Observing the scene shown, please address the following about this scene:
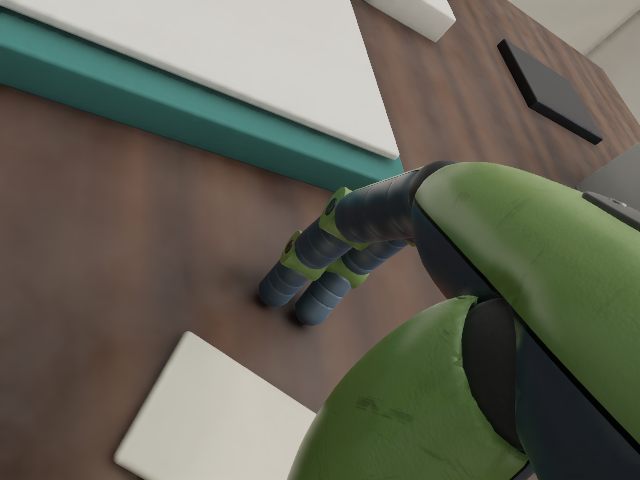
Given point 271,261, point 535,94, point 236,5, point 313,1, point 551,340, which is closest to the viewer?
point 551,340

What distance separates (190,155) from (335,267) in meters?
0.085

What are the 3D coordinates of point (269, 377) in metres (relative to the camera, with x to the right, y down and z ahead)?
(-0.019, 0.051, 0.210)

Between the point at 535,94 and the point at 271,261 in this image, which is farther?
the point at 535,94

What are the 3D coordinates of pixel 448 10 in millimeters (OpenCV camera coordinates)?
(113, -203, 499)

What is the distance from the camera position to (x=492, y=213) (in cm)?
9.4

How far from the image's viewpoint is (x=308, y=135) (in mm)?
276

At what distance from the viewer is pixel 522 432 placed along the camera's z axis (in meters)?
0.071

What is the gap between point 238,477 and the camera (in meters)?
0.178

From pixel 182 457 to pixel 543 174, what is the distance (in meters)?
0.424

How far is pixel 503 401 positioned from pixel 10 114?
0.200 meters

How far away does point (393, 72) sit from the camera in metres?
0.427

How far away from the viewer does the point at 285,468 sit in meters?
0.189

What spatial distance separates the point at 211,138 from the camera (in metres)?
0.249

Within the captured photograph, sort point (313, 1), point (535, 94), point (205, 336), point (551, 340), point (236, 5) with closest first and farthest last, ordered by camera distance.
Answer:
point (551, 340), point (205, 336), point (236, 5), point (313, 1), point (535, 94)

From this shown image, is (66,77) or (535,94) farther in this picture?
(535,94)

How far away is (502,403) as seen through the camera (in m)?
0.076

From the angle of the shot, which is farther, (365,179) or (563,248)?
(365,179)

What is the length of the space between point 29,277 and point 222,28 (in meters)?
0.150

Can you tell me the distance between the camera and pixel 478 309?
85mm

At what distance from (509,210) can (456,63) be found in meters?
0.467

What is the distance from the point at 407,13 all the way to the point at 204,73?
30.0 cm

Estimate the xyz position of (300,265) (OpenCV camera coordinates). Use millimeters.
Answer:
(-7, 9, 207)
